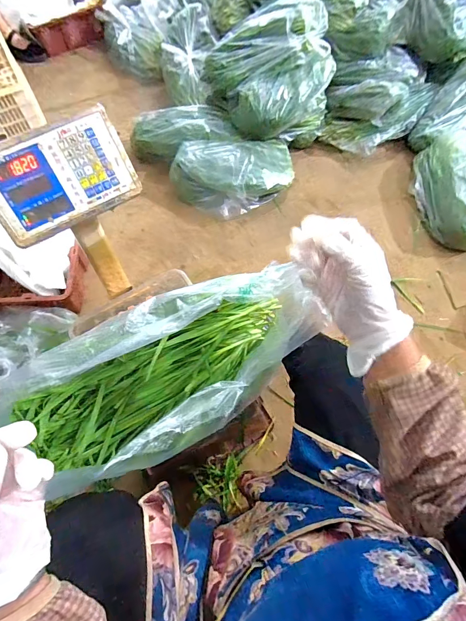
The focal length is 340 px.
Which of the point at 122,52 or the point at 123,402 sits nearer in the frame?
the point at 123,402

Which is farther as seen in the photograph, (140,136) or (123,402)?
(140,136)

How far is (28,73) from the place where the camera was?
5.210 ft

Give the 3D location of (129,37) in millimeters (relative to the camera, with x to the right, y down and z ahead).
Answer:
(-432, -1116, 1510)

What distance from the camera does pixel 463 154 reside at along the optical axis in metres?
1.143

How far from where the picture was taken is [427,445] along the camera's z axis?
1.022 feet

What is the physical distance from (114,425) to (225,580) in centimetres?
26.5

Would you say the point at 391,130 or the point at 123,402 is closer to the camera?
the point at 123,402

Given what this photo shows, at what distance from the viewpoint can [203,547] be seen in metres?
0.442

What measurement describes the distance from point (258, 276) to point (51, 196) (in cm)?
38.6

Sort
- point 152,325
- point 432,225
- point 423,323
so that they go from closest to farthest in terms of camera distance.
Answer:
point 152,325
point 423,323
point 432,225

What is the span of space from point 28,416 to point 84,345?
5.35 inches

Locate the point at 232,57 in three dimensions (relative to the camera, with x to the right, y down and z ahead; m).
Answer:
(-0.007, -0.804, 1.182)

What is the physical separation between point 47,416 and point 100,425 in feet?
0.249

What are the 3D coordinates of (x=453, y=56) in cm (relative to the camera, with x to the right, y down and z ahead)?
(74.4, -85.0, 127.8)

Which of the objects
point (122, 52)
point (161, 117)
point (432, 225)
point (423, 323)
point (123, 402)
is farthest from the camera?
point (122, 52)

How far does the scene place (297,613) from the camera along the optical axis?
9.78 inches

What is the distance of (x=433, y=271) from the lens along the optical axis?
106.3 centimetres

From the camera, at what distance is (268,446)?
2.729 feet

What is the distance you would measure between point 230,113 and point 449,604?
133.9 cm

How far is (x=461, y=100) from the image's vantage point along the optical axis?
127.6cm

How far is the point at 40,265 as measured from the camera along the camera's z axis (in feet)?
3.057

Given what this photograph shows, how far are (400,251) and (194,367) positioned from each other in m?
0.903
